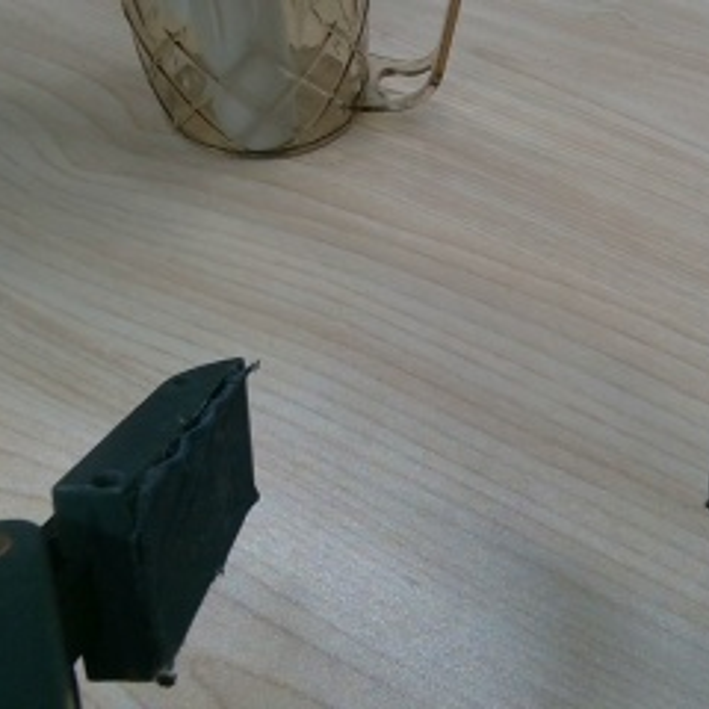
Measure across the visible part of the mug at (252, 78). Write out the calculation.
Real size ~ 9.9 cm
Edge pixels: (149, 78), (441, 78)
Apparent size = 441 - 149 = 292 px
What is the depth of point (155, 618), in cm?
6.5
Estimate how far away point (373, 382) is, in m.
0.159
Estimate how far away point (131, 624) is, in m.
0.064
